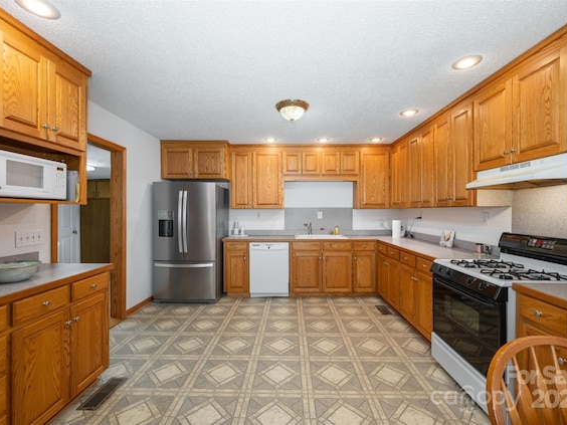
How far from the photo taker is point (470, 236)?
9.10 feet

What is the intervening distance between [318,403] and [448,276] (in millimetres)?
1377

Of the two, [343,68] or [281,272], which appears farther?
[281,272]

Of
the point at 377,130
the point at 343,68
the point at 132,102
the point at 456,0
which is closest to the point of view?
the point at 456,0

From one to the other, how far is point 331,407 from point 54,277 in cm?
201

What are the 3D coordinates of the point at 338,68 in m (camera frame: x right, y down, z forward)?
(0.42, -1.10, 1.93)

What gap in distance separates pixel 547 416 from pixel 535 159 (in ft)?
5.30

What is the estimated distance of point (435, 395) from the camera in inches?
72.3

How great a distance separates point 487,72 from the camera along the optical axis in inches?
78.4

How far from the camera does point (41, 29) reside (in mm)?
1592

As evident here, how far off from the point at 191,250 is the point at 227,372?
1.87 m

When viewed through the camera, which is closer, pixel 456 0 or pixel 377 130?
pixel 456 0

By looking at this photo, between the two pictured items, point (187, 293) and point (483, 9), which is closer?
point (483, 9)

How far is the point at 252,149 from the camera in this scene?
4100 millimetres

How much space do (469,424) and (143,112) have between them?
3841mm

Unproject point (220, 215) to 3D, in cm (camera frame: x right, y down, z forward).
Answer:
(-95, 4, 387)

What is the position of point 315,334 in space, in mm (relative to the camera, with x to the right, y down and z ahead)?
(345, 1313, 2750)

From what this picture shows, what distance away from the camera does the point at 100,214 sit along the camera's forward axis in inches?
228

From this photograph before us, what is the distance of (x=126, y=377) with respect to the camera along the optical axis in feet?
6.79

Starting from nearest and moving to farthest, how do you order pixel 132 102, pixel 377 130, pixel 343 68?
pixel 343 68, pixel 132 102, pixel 377 130

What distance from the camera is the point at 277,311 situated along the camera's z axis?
3365mm

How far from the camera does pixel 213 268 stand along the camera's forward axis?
364cm

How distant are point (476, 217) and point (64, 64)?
389cm
